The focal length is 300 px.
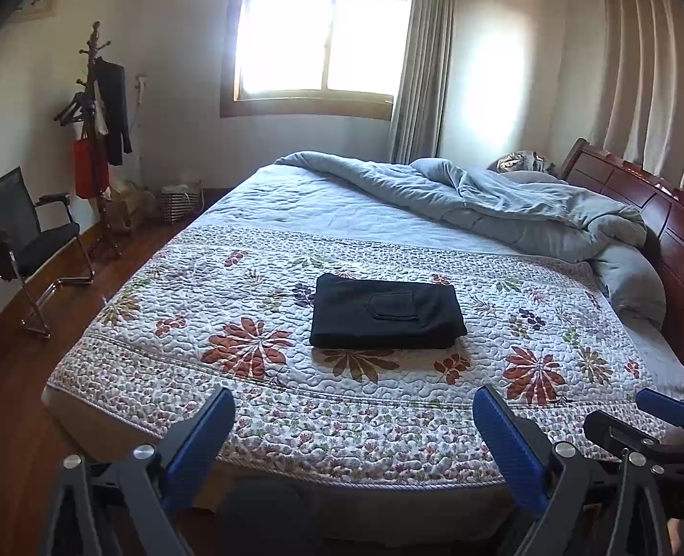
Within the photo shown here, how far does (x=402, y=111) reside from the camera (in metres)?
1.876

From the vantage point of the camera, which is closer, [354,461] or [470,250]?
[354,461]

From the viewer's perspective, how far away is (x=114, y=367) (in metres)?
0.460

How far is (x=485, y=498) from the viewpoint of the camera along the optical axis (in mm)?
361

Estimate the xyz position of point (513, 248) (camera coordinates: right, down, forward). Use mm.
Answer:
(687, -130, 1056)

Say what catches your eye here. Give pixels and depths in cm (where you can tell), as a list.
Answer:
- wide bed [267, 206]: 124.2 cm
- black pants [385, 309]: 63.0 cm
- coat stand [90, 133]
- bright window [319, 41]
- black chair [25, 244]
- rumpled grey duvet [499, 206]: 109.9 cm

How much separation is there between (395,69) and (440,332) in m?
2.227

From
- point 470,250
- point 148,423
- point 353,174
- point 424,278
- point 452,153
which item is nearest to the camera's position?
point 148,423

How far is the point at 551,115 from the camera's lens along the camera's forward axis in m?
1.784

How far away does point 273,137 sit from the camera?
2177mm

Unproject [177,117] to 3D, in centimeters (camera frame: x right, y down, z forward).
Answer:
(-143.9, -143.1, 202.9)

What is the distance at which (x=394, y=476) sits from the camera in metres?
0.372

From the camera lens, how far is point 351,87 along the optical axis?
202.2 centimetres

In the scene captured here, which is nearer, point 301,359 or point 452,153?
point 301,359

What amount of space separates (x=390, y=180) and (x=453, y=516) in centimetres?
138.0

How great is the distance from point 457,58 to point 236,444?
8.091 feet

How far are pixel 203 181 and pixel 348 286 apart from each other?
7.456ft

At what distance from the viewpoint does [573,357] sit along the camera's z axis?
561 millimetres
